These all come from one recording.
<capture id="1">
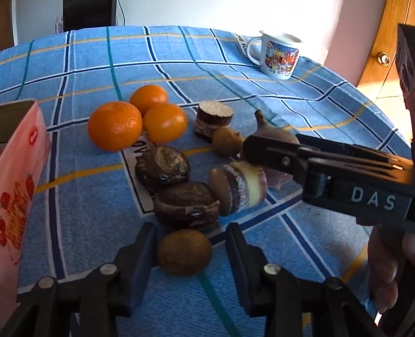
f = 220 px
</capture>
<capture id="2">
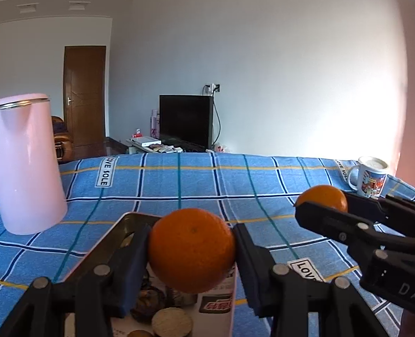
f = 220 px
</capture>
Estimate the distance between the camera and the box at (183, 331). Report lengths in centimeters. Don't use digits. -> Thirteen centimetres
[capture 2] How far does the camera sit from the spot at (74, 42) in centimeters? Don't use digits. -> Two hundred ninety-nine centimetres
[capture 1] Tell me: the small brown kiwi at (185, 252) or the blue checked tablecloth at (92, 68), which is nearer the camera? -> The small brown kiwi
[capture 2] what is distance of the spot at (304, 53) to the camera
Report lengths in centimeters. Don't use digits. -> One hundred fourteen centimetres
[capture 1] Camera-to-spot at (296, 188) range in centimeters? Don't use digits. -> Eighteen centimetres
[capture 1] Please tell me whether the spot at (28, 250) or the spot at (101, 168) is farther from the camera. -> The spot at (101, 168)
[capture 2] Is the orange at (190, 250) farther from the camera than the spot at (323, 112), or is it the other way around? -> The spot at (323, 112)
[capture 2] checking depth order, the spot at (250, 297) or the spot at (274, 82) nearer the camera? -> The spot at (250, 297)
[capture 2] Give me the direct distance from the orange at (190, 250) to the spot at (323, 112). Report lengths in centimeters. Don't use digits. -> One hundred thirty-five centimetres
